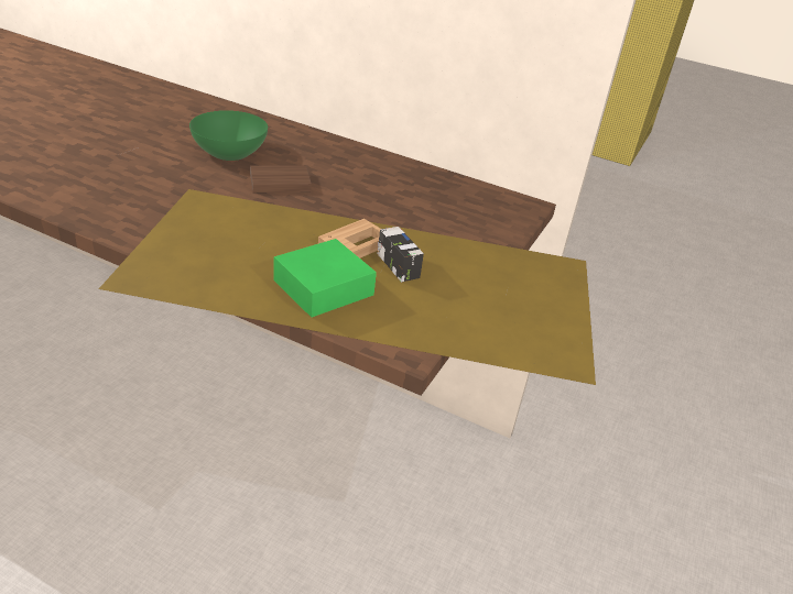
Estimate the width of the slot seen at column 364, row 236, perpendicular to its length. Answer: about 2.8 centimetres
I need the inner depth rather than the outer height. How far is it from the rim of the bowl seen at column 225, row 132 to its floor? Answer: about 4.9 centimetres
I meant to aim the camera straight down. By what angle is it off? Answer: about 55°
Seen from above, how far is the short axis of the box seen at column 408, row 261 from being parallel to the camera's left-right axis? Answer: about 32°
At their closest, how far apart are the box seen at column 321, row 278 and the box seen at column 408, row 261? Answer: about 5.5 centimetres
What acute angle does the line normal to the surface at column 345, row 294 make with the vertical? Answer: about 90°
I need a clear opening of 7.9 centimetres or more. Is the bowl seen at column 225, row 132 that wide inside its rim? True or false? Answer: true
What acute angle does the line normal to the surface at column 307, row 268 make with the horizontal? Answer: about 90°
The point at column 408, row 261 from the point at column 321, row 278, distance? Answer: about 14.0 centimetres
